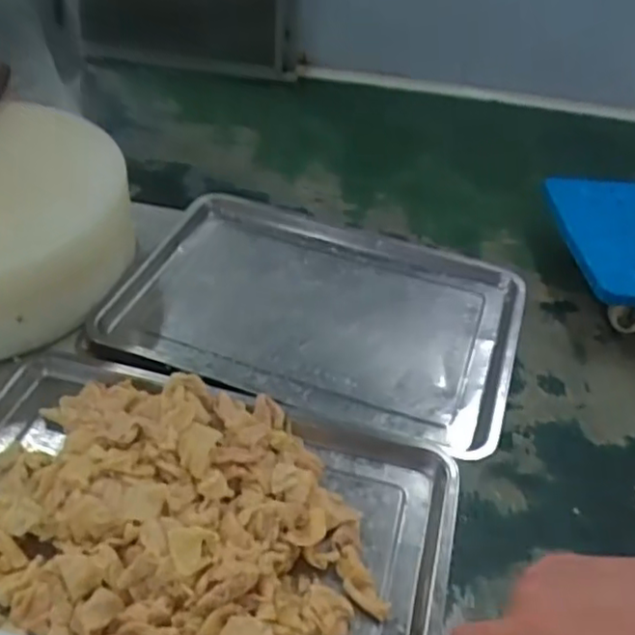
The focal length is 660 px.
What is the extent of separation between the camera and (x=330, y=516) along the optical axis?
0.620 m

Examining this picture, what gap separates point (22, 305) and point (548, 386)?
1.778 metres

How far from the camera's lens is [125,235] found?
877 mm

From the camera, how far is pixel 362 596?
56.9 cm

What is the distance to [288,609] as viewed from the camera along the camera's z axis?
21.65 inches

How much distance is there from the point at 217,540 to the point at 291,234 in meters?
0.537

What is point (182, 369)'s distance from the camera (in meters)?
0.742

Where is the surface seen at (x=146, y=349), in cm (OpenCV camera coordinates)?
(-19.8, 3.7, 75.8)

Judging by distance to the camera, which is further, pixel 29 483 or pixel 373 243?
pixel 373 243

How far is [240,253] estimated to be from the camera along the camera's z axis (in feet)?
3.123

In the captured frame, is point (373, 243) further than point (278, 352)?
Yes

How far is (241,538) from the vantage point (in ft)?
1.875

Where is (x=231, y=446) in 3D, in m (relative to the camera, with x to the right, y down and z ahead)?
(-0.085, 0.127, 0.645)

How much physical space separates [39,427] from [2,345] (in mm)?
114

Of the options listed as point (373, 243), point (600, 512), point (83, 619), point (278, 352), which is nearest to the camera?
point (83, 619)

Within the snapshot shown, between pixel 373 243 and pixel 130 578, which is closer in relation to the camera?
pixel 130 578

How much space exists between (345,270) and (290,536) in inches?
17.27

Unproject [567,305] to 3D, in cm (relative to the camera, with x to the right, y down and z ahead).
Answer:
(96.2, -4.6, 252.0)

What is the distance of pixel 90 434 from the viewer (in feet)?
2.067

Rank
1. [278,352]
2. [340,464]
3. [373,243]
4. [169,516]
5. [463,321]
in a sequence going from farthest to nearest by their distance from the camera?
1. [373,243]
2. [463,321]
3. [278,352]
4. [340,464]
5. [169,516]

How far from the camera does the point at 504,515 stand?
66.91 inches

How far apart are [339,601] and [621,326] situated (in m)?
2.072

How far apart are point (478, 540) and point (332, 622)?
1102 mm
